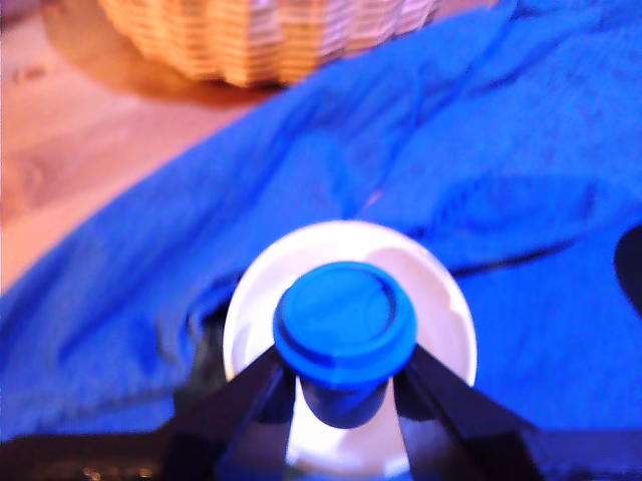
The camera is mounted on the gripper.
Depth of point column 124, row 313 from the viewer?
=> 20.5 centimeters
Depth of point column 177, row 329 from the viewer?
=> 18.2 centimeters
Depth of point column 123, row 387 from the viewer?
=> 18.0 centimeters
Depth of point column 253, row 136 from the viewer?
=> 22.6 centimeters
Depth of point column 347, row 245 from the viewer?
=> 16.6 centimeters
Depth of point column 7, row 148 from the viewer?
=> 25.8 centimeters
Taking 16 centimeters as the threshold, is point column 387, row 104 beyond it from the camera?
=> yes
What's the straight distance from point column 124, row 313 over to point column 387, row 104?
=> 17.6 centimeters
